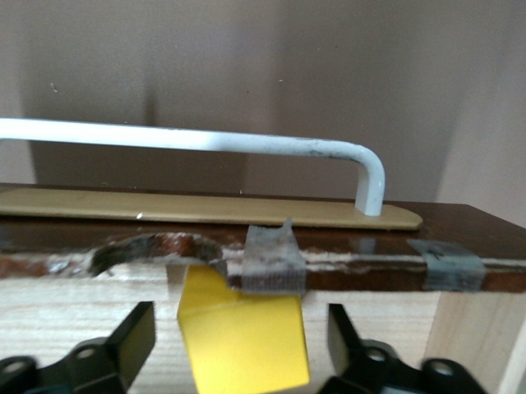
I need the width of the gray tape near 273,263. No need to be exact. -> About 19 mm
